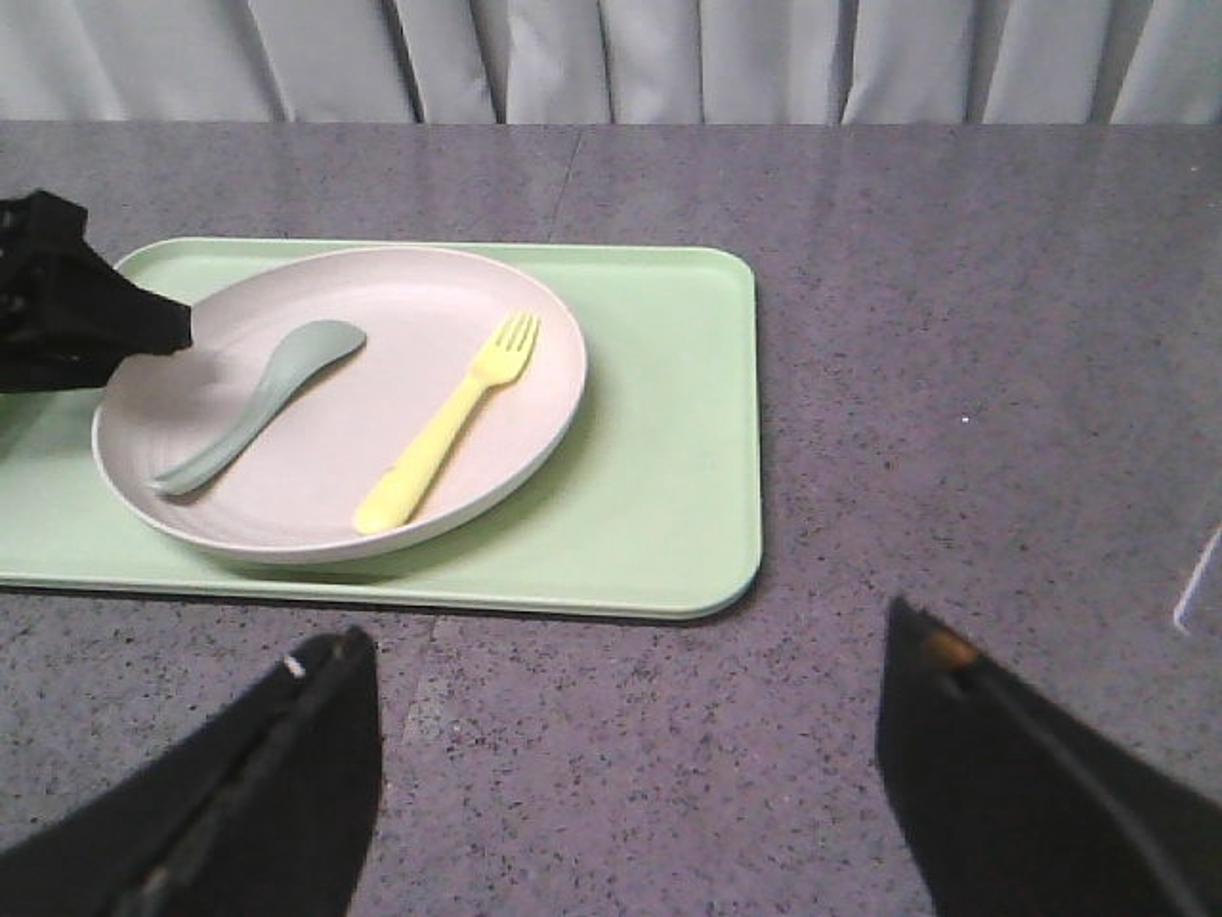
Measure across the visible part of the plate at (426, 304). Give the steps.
Actual size: about 21.9 cm
Opposite edges: (97, 462), (585, 349)
Apparent size = sqrt((585 - 97)^2 + (462 - 349)^2) = 501 px
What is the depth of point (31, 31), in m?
0.728
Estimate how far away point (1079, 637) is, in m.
0.356
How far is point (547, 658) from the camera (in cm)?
36.0
